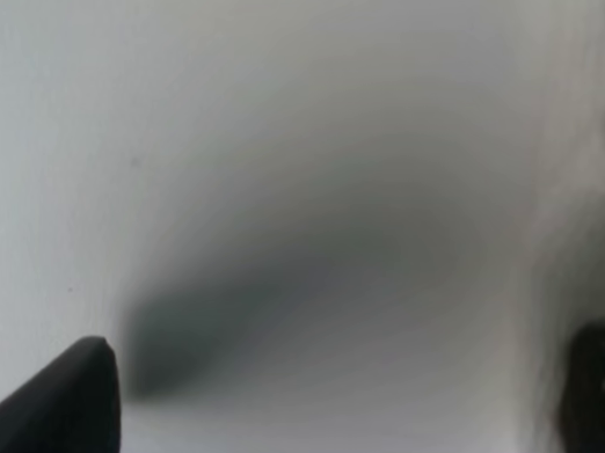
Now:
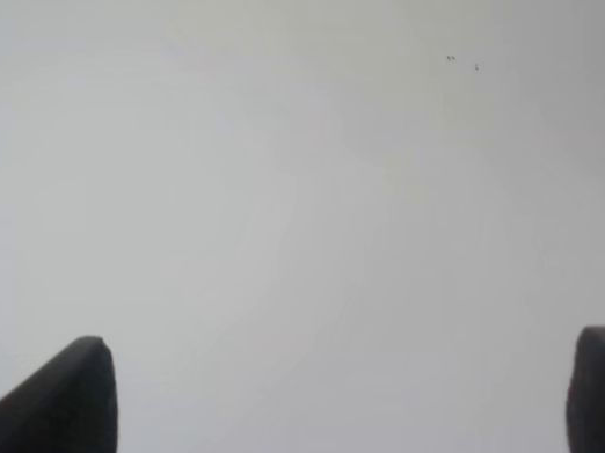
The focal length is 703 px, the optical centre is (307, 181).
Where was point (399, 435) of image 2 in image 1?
out of view
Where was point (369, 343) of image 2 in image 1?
out of view
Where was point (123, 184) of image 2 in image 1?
out of view
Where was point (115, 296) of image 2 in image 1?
out of view
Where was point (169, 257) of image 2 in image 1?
out of view
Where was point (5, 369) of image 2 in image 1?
out of view
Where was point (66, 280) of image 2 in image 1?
out of view
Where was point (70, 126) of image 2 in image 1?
out of view
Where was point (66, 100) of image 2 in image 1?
out of view
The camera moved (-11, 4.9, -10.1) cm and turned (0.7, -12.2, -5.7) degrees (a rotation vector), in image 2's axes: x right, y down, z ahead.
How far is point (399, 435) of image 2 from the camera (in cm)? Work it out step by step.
Same point in image 1: out of view, so can't triangulate
Depth by eye ≈ 27.9 cm
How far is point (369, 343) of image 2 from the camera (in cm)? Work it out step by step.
Same point in image 1: out of view, so can't triangulate
Depth by eye ≈ 27.3 cm
